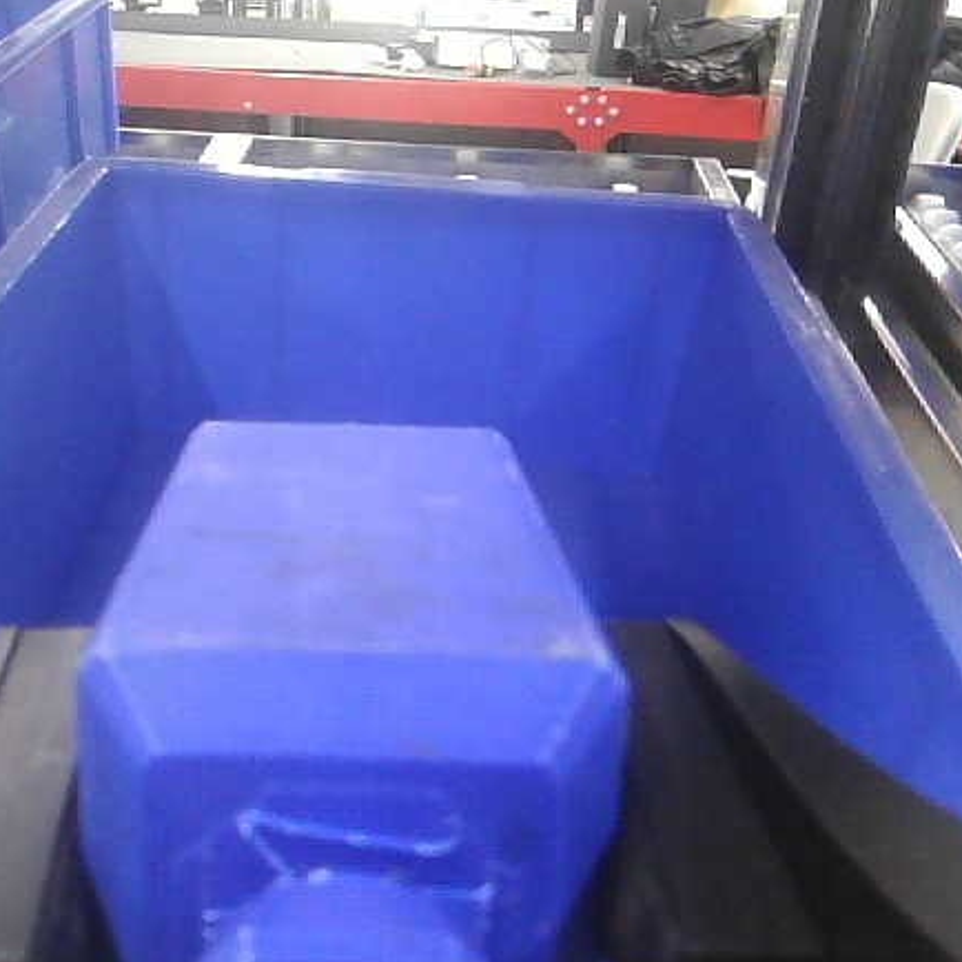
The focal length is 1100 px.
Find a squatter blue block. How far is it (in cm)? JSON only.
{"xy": [355, 690], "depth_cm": 7.5}
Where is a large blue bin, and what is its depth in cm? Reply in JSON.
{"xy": [721, 475], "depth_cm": 51.4}
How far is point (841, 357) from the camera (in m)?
0.434
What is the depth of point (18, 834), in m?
0.078
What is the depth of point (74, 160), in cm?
93.3
